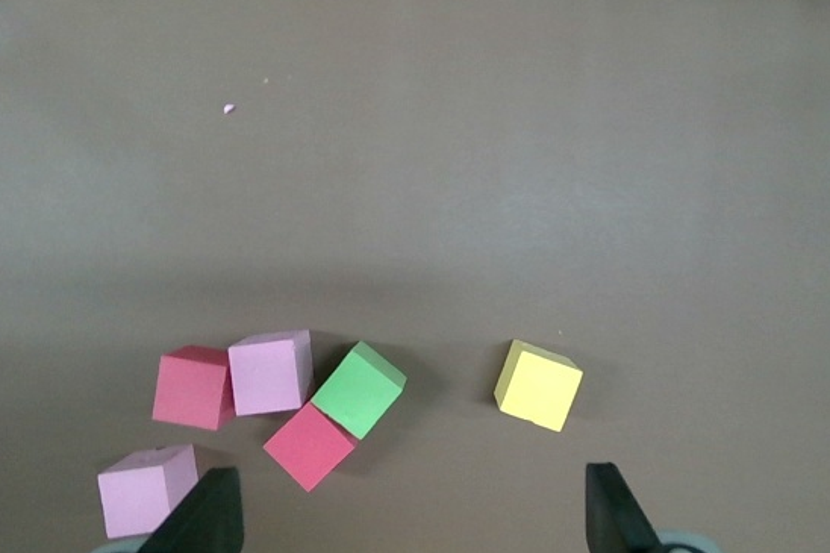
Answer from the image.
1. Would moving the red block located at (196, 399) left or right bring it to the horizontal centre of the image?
Right.
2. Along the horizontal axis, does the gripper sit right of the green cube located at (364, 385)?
Yes.
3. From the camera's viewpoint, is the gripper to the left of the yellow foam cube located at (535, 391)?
Yes.
